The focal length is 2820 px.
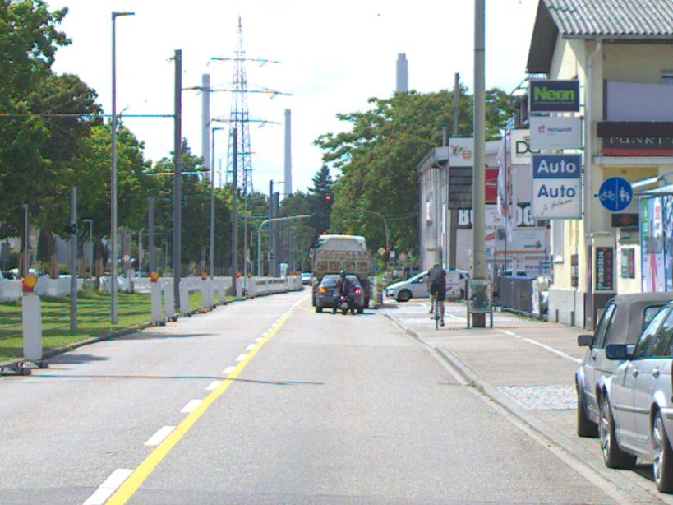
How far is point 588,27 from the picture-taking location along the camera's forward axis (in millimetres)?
68674

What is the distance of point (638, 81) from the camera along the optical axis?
6881cm

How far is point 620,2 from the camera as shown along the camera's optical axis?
7243cm

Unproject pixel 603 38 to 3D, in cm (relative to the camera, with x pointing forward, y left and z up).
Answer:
(7139, -675, 537)

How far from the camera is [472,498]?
19.0 metres

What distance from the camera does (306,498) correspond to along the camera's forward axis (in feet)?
60.5

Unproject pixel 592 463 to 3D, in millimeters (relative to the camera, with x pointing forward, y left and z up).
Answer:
(23295, -2118, -1733)

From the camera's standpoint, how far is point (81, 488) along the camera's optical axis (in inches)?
735

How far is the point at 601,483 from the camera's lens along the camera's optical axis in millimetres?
21035

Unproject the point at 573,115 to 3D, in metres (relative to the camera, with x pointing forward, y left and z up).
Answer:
(69.07, -5.81, 3.32)

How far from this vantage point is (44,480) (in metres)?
19.5

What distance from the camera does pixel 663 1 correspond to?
72.9m
